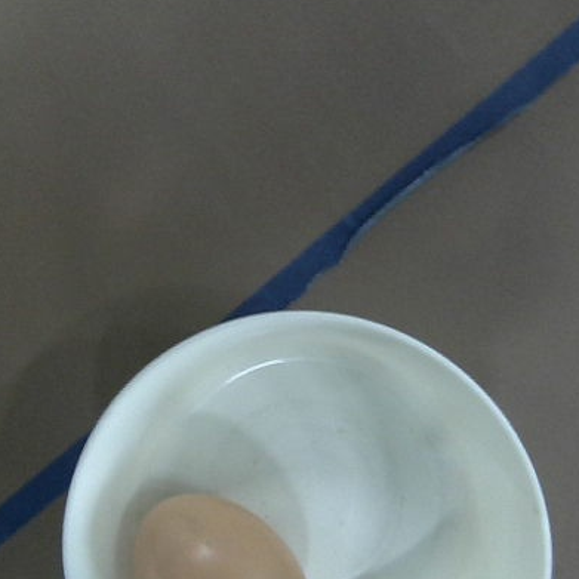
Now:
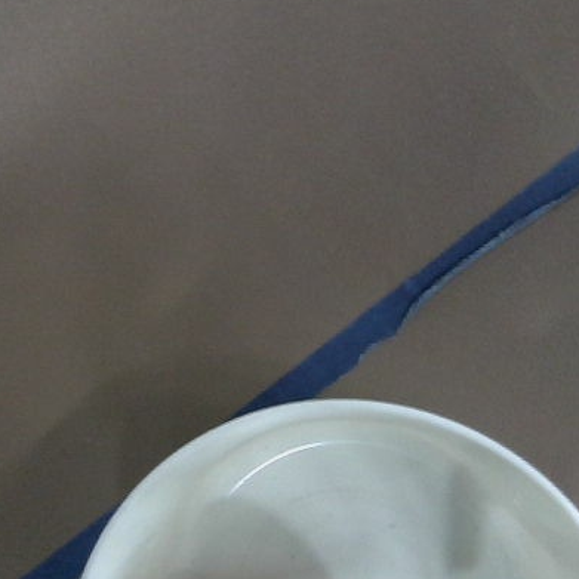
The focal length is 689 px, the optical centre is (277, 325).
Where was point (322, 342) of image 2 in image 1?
[273, 274]
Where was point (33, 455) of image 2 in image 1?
[15, 386]
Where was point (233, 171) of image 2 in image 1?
[187, 122]
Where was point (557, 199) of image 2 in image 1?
[472, 140]
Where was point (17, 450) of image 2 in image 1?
[0, 383]
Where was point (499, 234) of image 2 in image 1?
[424, 173]
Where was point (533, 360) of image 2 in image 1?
[456, 282]
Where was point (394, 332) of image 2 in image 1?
[336, 262]
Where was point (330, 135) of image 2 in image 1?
[274, 88]
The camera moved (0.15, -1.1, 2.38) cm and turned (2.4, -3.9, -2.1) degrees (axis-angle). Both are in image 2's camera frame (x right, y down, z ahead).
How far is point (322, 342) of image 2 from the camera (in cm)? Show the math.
In image 1: (273, 274)
Lens distortion: small
With the camera's turn undone = (273, 274) rotated by (-2.4, 3.9, 2.1) degrees = (321, 304)
Parallax in y = 304 - 342 = -38 px
Pixels from centre = 304 - 325 = -21 px
Depth = (focal length * move down - pixels from centre * move ahead) / parallax = (689 * (-1.1) - (-21) * 2.38) / (-38) = (-757.9 - (-49.98)) / (-38) = -707.92 / (-38) = 18.6 cm
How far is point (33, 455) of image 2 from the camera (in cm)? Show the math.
In image 1: (15, 386)
Lens distortion: small
With the camera's turn undone = (15, 386) rotated by (-2.4, 3.9, 2.1) degrees = (64, 405)
Parallax in y = 405 - 455 = -50 px
Pixels from centre = 405 - 325 = 80 px
Depth = (focal length * move down - pixels from centre * move ahead) / parallax = (689 * (-1.1) - 80 * 2.38) / (-50) = (-757.9 - 190.4) / (-50) = -948.3 / (-50) = 19.0 cm
